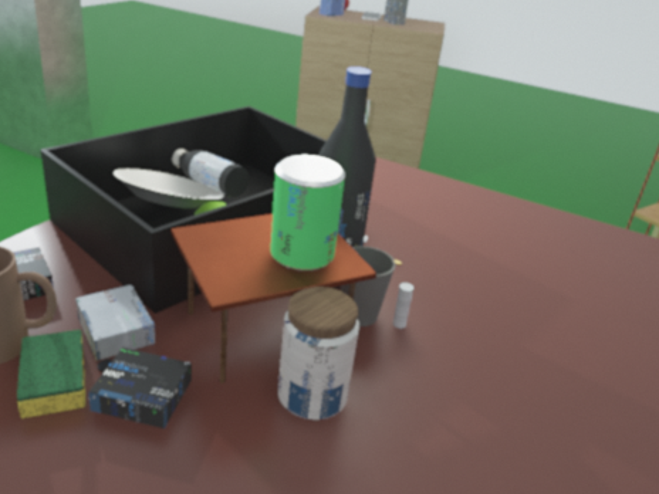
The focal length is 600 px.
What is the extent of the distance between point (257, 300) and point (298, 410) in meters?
0.125

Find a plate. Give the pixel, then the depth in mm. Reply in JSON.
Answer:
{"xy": [168, 186], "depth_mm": 970}

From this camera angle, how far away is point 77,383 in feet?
2.015

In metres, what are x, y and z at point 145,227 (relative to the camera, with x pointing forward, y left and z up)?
(0.714, 0.220, 0.023)

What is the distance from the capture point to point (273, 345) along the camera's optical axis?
741 millimetres

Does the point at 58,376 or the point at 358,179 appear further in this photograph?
the point at 358,179

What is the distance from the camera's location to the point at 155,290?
0.750 m

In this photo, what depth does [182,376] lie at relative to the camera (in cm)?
64.2

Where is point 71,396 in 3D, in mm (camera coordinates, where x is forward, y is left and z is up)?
(612, 262, -152)

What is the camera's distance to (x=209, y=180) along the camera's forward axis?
94.0 cm

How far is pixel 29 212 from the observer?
7.691 ft

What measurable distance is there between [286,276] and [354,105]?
23.8 centimetres

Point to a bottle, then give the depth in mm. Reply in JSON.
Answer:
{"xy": [213, 172], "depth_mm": 931}

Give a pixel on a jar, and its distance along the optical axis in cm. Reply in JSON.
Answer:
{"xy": [317, 352], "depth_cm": 59.5}

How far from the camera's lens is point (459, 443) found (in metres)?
0.645

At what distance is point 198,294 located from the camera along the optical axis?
811mm

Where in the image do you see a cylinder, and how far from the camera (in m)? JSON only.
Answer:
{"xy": [402, 305], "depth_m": 0.779}

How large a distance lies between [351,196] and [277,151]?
14.30 inches

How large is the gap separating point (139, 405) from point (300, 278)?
20.7 cm
